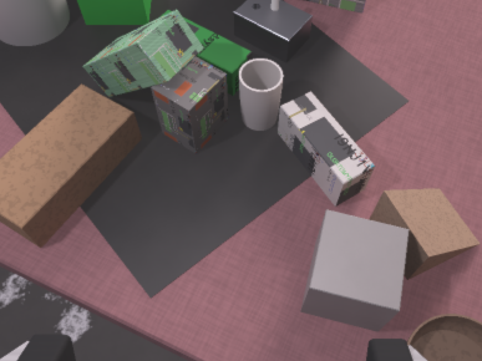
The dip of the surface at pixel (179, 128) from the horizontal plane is 90°.
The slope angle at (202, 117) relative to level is 90°.
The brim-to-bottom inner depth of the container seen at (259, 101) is 4.7 cm.
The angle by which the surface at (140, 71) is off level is 90°.
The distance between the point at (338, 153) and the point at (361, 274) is 10.2 cm.
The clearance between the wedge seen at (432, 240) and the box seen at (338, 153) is 2.3 cm.
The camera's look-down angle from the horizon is 60°.
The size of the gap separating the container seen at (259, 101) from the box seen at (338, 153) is 0.6 cm.
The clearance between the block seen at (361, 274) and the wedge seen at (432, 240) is 0.4 cm.
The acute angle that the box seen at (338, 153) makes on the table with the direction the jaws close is 56°.
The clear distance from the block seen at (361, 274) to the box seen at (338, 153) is 3.3 cm.
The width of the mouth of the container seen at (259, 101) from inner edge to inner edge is 3.1 cm.
